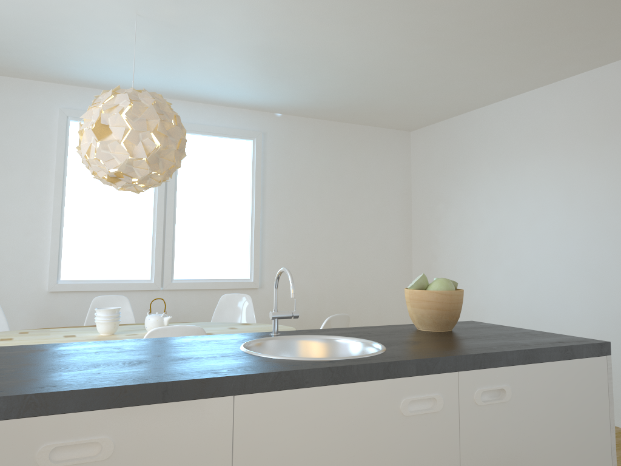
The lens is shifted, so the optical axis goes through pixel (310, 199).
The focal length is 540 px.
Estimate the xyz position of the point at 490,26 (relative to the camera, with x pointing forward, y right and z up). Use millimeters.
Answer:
(3483, 1167, 1120)

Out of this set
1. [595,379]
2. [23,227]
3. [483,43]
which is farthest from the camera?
[23,227]

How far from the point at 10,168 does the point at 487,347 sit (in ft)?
14.1

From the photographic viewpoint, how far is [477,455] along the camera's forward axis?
4.53 feet

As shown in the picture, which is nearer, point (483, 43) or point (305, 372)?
point (305, 372)

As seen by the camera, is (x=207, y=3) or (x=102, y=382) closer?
(x=102, y=382)

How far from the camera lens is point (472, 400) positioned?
1.39 metres

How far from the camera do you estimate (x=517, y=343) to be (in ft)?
5.25

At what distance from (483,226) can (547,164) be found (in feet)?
3.02

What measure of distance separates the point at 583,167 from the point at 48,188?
14.6ft

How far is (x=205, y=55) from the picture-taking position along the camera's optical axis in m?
4.03

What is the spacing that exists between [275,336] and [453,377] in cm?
57

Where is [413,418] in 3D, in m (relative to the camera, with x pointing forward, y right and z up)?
(1.31, 0.25, -0.54)

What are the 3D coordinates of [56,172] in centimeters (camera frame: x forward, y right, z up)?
(461, -218, 23)

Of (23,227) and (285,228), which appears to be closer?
(23,227)

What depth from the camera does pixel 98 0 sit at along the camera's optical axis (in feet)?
10.4

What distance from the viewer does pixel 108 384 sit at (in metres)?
1.03

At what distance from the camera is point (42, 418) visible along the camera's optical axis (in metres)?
0.96

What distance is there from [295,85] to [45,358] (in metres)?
3.71

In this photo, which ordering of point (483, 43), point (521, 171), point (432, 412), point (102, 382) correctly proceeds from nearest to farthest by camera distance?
1. point (102, 382)
2. point (432, 412)
3. point (483, 43)
4. point (521, 171)

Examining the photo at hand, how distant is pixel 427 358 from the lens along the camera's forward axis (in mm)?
1341

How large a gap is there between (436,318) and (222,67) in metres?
3.07

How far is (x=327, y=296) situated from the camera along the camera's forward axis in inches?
224
